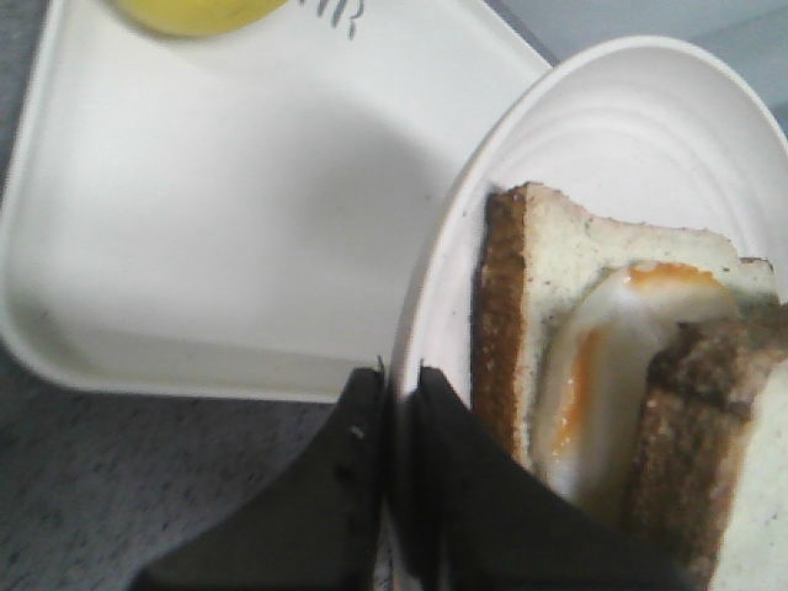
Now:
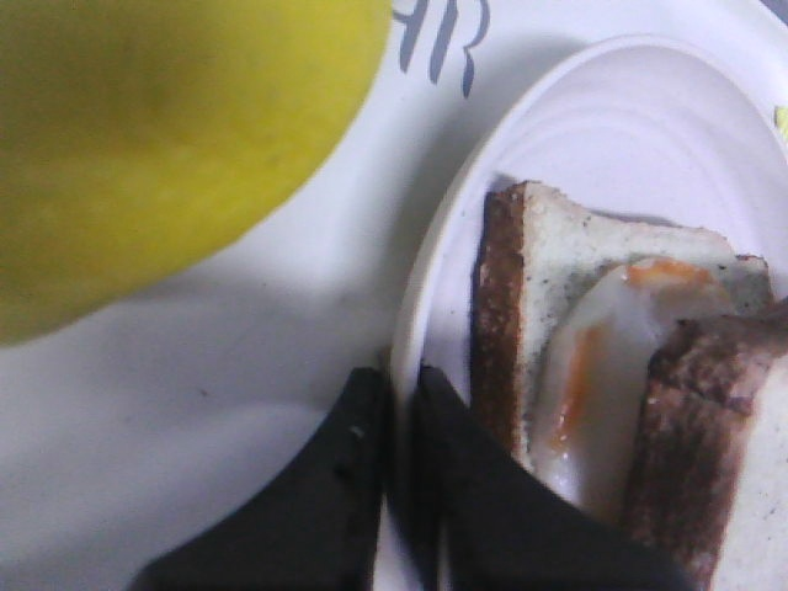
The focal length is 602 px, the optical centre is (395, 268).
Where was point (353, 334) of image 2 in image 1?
[285, 130]
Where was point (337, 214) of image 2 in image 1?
[278, 73]
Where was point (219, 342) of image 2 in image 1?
[224, 104]
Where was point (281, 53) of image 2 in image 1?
out of view
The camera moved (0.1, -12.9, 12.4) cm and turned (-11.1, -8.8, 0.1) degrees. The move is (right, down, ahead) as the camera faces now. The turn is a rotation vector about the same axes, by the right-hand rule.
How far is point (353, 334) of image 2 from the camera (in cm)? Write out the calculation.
In image 1: (285, 130)
Lens distortion: small
Without the rotation = (285, 130) rotated by (11.1, 8.8, -0.1) degrees = (374, 3)
Parallax in y = 3 - 334 = -331 px
Pixels from centre = 3 - 268 = -265 px
Depth = (focal length * move down - pixels from centre * move ahead) / parallax = (602 * (-12.9) - (-265) * 12.4) / (-331) = (-7765.8 - (-3286)) / (-331) = -4479.8 / (-331) = 13.5 cm
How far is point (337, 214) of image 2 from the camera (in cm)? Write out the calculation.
In image 1: (278, 73)
Lens distortion: small
Without the rotation = (278, 73) rotated by (11.1, 8.8, -0.1) degrees = (366, -61)
Parallax in y = -61 - 214 = -275 px
Pixels from centre = -61 - 268 = -329 px
Depth = (focal length * move down - pixels from centre * move ahead) / parallax = (602 * (-12.9) - (-329) * 12.4) / (-275) = (-7765.8 - (-4079.6)) / (-275) = -3686.2 / (-275) = 13.4 cm
